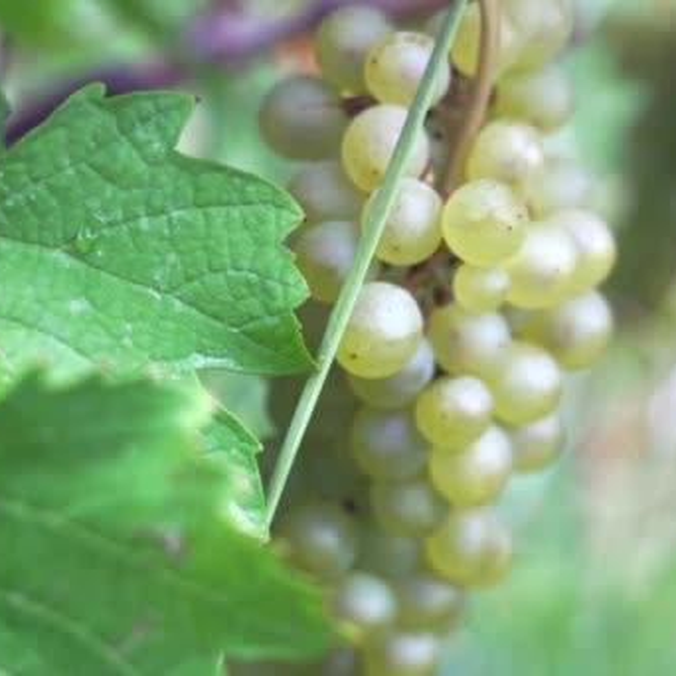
The green grape at 380,331 measures 1.5 centimetres across.
The green grape at 380,331 has a depth from the camera of 32.7 centimetres.
